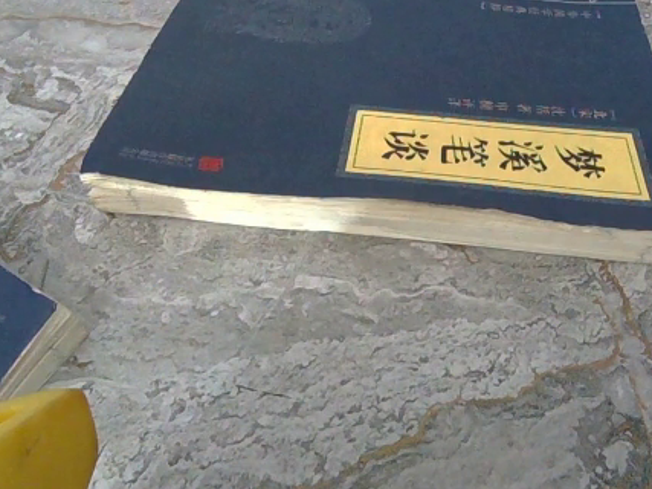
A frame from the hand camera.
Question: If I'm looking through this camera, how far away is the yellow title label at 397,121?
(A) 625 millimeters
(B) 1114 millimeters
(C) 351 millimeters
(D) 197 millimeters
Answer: (D)

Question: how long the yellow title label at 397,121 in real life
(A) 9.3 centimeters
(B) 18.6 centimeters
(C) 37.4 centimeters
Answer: (A)

